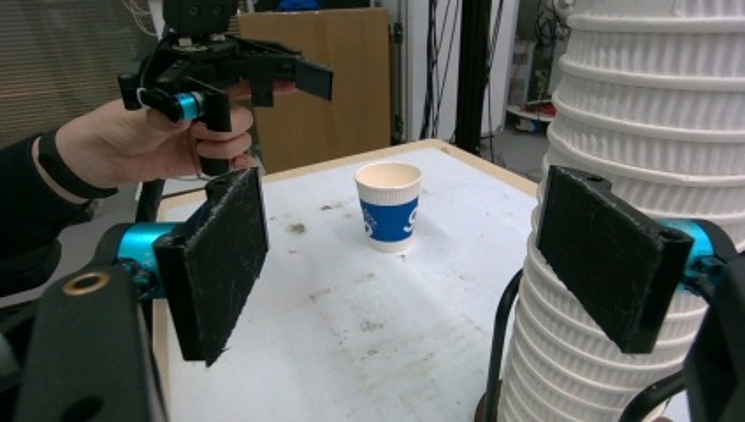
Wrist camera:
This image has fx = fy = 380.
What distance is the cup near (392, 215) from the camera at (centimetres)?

43.7cm or so.

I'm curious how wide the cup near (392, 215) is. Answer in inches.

It measures about 2.5in.

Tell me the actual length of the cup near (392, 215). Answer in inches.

Maybe 4.5in.

